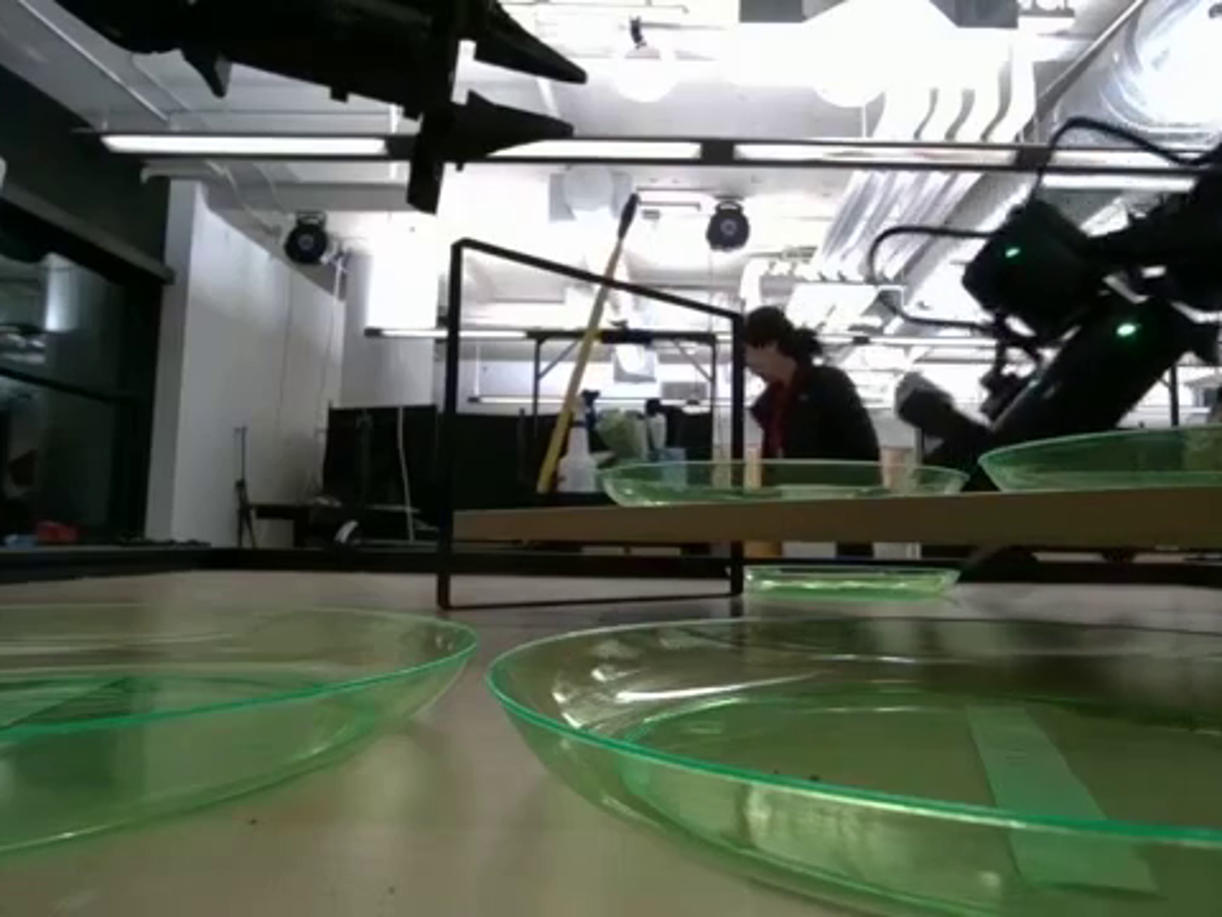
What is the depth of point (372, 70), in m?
0.48
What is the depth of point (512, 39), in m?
0.49
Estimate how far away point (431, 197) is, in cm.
55.0
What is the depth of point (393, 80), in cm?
49.0
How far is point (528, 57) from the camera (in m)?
0.50
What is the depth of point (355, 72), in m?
0.48
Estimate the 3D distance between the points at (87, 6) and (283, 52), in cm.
10.0
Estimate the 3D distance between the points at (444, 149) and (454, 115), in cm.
2.8
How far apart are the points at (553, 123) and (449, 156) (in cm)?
7.1
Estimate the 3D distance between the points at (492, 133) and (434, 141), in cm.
3.8
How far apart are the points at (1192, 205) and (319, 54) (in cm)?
50.1
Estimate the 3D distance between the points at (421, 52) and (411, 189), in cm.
9.3
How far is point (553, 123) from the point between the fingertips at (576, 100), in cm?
2.1
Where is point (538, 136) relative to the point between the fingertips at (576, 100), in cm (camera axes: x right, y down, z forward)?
-2.5, 2.2, 0.3
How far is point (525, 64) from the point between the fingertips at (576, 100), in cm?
4.8
